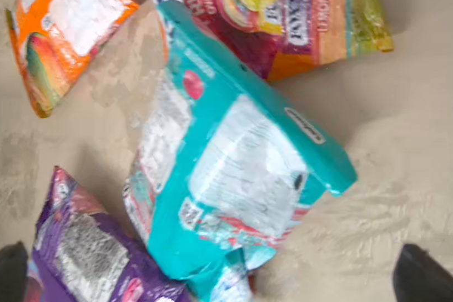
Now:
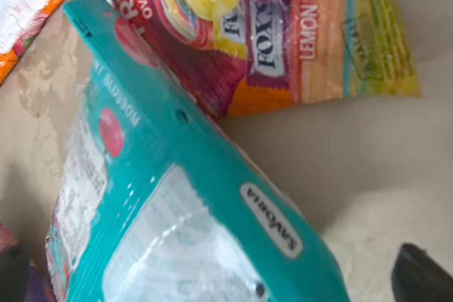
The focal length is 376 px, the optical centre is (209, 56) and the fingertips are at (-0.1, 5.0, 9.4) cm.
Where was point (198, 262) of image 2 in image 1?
[255, 166]
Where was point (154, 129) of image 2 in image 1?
[226, 75]
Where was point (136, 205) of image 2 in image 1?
[214, 126]
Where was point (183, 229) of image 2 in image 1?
[248, 136]
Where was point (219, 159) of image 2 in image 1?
[270, 92]
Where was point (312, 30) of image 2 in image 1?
[325, 11]
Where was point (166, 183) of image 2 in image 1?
[236, 107]
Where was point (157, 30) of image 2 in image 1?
[218, 21]
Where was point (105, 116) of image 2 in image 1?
[187, 75]
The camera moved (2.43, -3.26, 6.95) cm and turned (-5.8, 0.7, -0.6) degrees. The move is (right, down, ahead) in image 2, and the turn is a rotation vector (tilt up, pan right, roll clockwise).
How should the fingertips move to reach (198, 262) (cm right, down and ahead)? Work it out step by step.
In image 1: (255, 166)
Lens distortion: small
Corrected for the turn = (255, 166) rotated by (5.8, -0.7, 0.6) degrees = (248, 126)
Disparity in y = 126 − 262 = -136 px
Pixels from centre = 126 − 56 = 70 px
Depth = (focal length × move down − pixels from centre × move ahead) ÷ disparity = (376 × (-3.26) − 70 × 6.95) ÷ (-136) = (-1225.76 − 486.5) ÷ (-136) = -1712.26 ÷ (-136) = 12.6 cm
Right of the camera ≈ -0.4 cm
Down from the camera ≈ 6.5 cm
From the fingertips = (right, down, depth) − fingertips = (-0.4, 6.5, 12.6) − (-0.1, 5.0, 9.4) = (-0.3, 1.5, 3.2) cm
Between the fingers? no
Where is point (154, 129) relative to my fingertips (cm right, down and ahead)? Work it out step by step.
In image 1: (226, 75)
Lens distortion: small
Corrected for the turn = (226, 75) rotated by (5.8, -0.7, 0.6) degrees = (221, 37)
Disparity in y = 37 − 129 = -92 px
Pixels from centre = 37 − 56 = -19 px
Depth = (focal length × move down − pixels from centre × move ahead) ÷ disparity = (376 × (-3.26) − (-19) × 6.95) ÷ (-92) = (-1225.76 − (-132.05)) ÷ (-92) = -1093.71 ÷ (-92) = 11.9 cm
Right of the camera = (x − centre x) × depth ÷ focal length = (154 − 209) × 11.9 ÷ 376 = -1.7 cm
Down from the camera = (y − centre y) × depth ÷ focal length = (129 − 56) × 11.9 ÷ 376 = 2.3 cm
From the fingertips = (right, down, depth) − fingertips = (-1.7, 2.3, 11.9) − (-0.1, 5.0, 9.4) = (-1.6, -2.7, 2.5) cm
Between the fingers? no
